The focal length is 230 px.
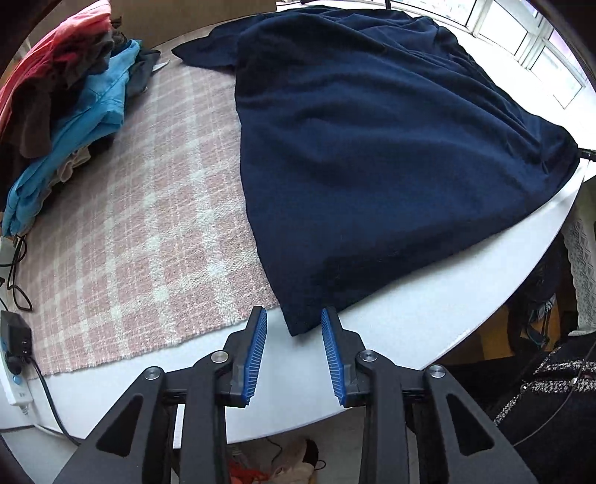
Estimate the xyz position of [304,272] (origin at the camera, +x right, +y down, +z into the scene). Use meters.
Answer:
(0.005, 0.010, 0.119)

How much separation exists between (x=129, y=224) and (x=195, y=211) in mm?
57

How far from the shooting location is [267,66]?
0.16 m

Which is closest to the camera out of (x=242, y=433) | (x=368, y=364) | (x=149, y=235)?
(x=368, y=364)

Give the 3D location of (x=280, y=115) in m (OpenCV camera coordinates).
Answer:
(-0.011, -0.103, 0.150)

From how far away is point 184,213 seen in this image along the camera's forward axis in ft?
0.45

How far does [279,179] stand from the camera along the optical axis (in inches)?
5.40

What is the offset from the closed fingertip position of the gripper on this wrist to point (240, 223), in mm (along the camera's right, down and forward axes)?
(-33, -52, 5)

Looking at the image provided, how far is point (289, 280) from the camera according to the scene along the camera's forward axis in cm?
11.9

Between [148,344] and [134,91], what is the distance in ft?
0.90

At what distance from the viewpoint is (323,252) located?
0.12 m

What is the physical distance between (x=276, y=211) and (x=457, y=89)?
281 mm

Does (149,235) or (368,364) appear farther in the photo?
(149,235)

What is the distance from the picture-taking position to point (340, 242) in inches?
4.77

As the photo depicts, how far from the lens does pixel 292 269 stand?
0.12m

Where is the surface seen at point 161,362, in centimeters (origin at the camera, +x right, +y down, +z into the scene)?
(-8.2, 6.8, 11.3)

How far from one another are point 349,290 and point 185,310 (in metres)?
0.10

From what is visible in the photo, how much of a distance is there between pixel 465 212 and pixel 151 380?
19.6 centimetres

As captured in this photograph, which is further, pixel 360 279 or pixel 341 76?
pixel 341 76

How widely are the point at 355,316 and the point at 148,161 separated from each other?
0.636 feet

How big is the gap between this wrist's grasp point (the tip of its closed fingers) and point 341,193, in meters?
0.08

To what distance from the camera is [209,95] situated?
17.1 centimetres

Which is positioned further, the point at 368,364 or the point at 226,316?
the point at 226,316

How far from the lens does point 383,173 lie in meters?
0.14

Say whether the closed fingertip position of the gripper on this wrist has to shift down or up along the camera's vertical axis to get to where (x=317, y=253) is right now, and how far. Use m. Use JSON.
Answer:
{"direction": "up", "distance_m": 0.034}

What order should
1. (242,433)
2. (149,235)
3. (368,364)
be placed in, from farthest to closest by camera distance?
(149,235), (242,433), (368,364)

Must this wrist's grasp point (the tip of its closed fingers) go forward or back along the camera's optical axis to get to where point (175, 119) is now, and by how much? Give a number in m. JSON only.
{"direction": "forward", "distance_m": 0.033}
